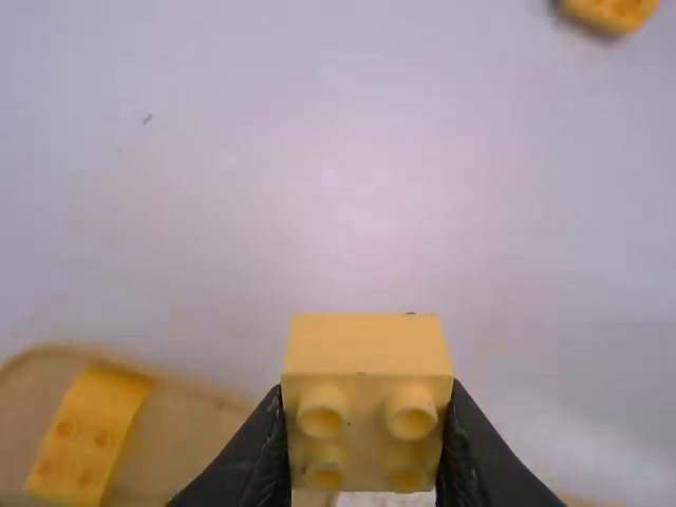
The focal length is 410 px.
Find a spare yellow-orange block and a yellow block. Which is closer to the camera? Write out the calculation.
Spare yellow-orange block: pixel (85, 438), depth ≈ 18.3 cm
Yellow block: pixel (367, 343), depth ≈ 8.8 cm
Depths: 8.8 < 18.3
Closer: yellow block
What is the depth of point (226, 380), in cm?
21.7
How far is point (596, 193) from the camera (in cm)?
26.9
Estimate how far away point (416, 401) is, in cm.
7.9
